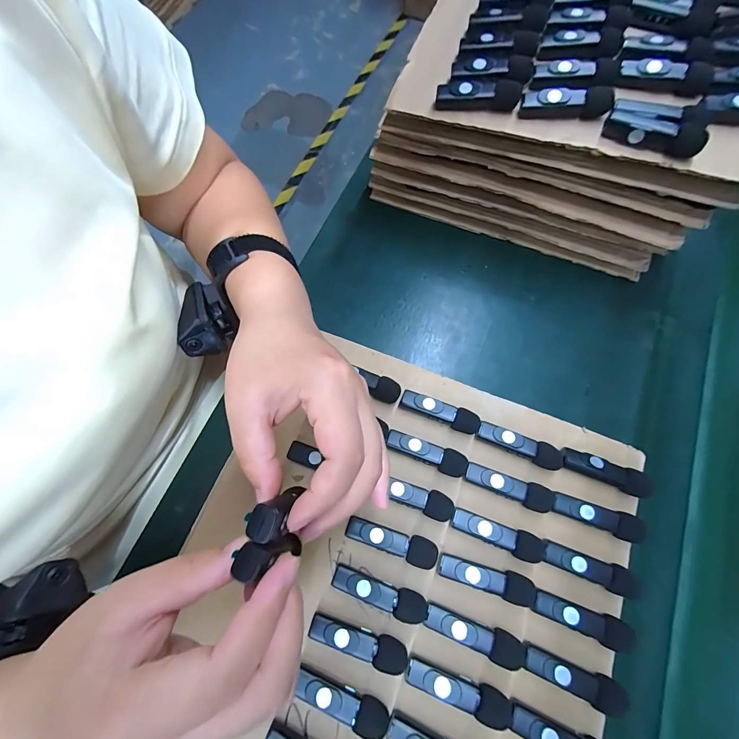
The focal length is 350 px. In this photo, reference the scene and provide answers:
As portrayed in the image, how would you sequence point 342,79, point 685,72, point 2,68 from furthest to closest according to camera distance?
point 342,79
point 685,72
point 2,68

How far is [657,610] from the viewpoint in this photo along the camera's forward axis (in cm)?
28.1

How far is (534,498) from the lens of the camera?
26.0 cm

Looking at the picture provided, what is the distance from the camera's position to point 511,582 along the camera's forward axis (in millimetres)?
242

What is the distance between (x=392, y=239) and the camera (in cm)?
38.5

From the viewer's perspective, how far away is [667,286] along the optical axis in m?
0.346

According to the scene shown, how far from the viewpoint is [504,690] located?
226 millimetres

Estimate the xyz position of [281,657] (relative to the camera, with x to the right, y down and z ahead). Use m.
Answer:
(-0.036, 0.118, 0.143)

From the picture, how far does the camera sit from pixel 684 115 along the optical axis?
0.792 ft

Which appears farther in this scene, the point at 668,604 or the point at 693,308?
the point at 693,308

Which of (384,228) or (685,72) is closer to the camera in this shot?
(685,72)

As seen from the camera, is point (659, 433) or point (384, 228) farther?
point (384, 228)

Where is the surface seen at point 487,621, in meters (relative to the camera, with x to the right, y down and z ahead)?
(0.081, 0.172, 0.240)

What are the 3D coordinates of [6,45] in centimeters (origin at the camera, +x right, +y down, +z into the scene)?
(-14.8, -13.2, 14.3)

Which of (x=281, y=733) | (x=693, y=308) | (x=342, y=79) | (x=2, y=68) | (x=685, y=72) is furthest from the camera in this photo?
(x=342, y=79)

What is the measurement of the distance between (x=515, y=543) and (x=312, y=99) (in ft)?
5.749

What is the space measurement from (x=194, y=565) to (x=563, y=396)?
12.23 inches

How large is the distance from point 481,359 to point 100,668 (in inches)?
12.51

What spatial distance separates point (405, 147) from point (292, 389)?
28.5 centimetres

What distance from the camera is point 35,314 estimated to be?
17.3 centimetres

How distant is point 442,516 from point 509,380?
14.3cm

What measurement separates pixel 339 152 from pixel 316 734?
1526mm

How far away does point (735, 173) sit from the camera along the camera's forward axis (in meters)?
0.244
